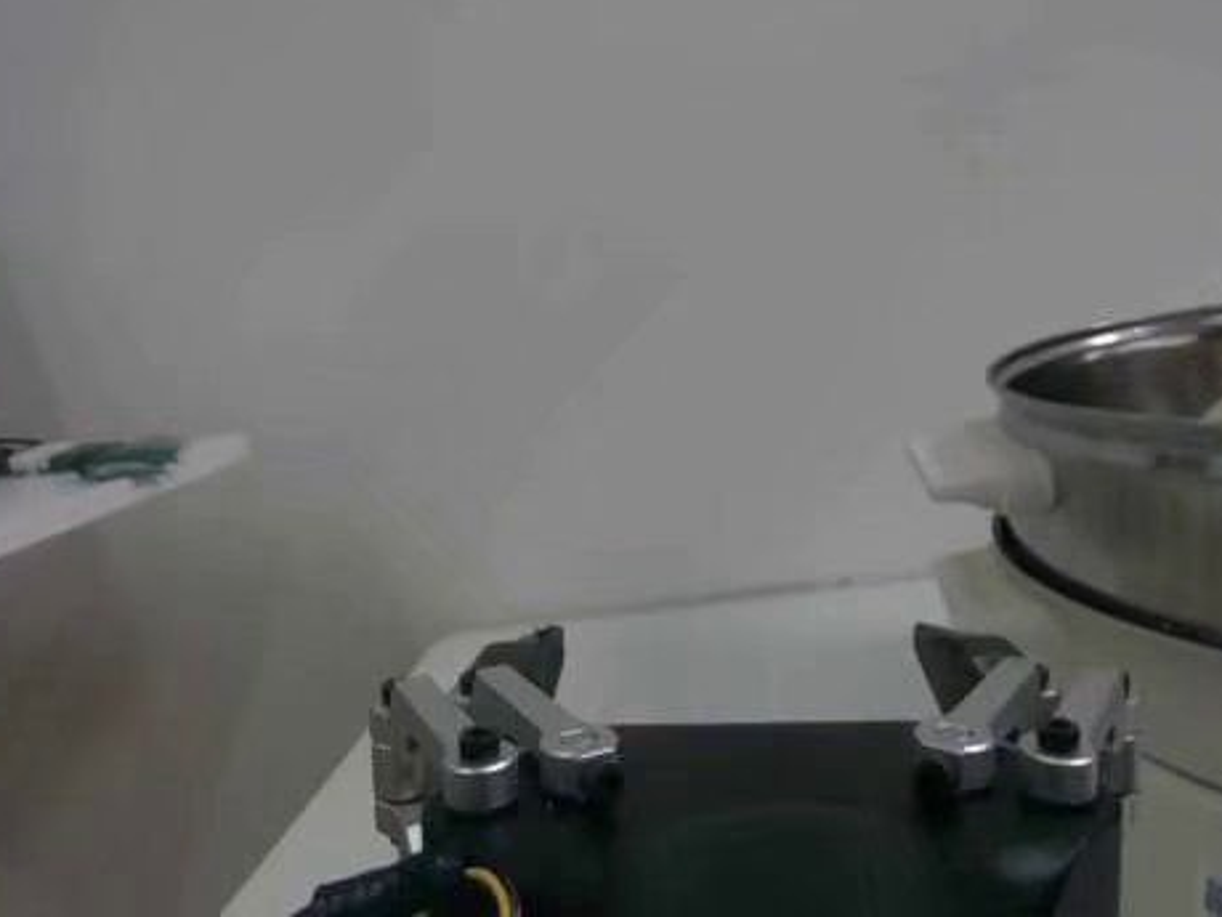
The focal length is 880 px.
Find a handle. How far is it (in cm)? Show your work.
Position in the image: (981, 469)
Edges: (915, 466), (1050, 466)
Size in the image = 1050 - 915 = 135 px
Real size ≈ 5.5 cm
Depth = focal length · real size / size in the image = 880 · 5.5 / 135 = 35.9 cm
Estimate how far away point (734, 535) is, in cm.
74.2
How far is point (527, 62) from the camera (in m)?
0.67
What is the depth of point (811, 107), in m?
0.67
